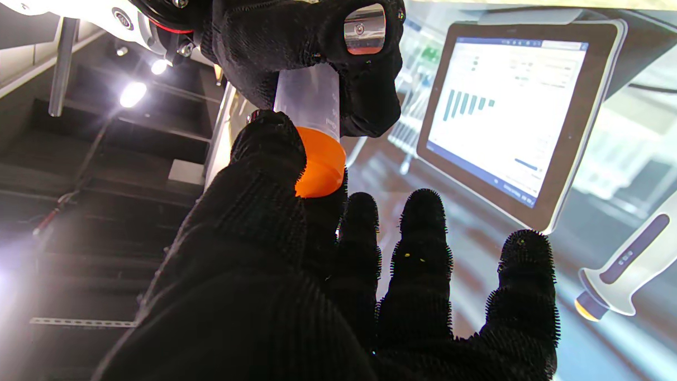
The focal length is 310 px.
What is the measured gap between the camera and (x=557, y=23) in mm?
599

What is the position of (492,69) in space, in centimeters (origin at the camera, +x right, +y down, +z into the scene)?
(35.1, -27.5, 69.5)

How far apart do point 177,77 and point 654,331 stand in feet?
15.055

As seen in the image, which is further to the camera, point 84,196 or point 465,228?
point 84,196

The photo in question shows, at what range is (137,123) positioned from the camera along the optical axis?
3.734 metres

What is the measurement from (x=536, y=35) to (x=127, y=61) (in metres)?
4.455

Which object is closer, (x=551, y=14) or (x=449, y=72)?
(x=551, y=14)

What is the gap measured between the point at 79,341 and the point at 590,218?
252.1 centimetres

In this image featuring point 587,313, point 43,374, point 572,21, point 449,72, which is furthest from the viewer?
point 43,374

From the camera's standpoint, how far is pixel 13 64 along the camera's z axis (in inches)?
120.46

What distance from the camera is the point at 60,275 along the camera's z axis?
213.6 centimetres

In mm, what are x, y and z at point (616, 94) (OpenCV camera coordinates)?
(455, -157, 497)

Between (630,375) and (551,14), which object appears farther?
(551,14)

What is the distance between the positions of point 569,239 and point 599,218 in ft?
0.178

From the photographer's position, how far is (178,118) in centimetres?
391.4

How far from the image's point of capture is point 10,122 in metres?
3.018

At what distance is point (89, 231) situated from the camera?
2563 mm

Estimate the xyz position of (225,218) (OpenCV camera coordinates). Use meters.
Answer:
(-0.026, 0.006, 0.071)

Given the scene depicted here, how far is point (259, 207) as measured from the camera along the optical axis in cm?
7.5

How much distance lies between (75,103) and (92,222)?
5.814 feet

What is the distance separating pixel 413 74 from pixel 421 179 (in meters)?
0.326

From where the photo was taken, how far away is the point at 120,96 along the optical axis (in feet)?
12.006

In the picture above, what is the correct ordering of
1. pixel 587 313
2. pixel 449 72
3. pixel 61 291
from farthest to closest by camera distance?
pixel 61 291, pixel 449 72, pixel 587 313
